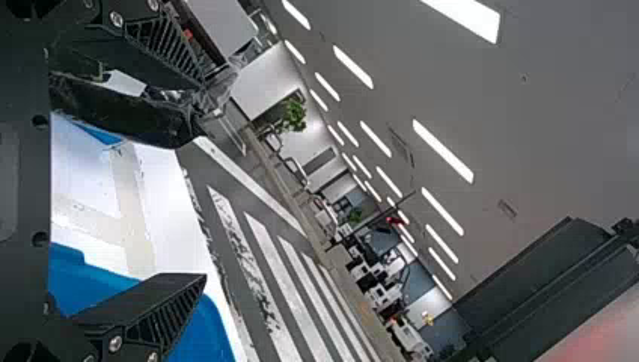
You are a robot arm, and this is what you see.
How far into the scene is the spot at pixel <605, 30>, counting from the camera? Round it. 1.8 m
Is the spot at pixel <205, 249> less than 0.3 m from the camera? no
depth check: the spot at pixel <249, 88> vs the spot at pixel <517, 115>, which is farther the spot at pixel <249, 88>
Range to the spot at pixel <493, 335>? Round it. 1.3 m
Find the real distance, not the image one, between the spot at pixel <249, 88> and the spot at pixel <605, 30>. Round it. 7.0 m
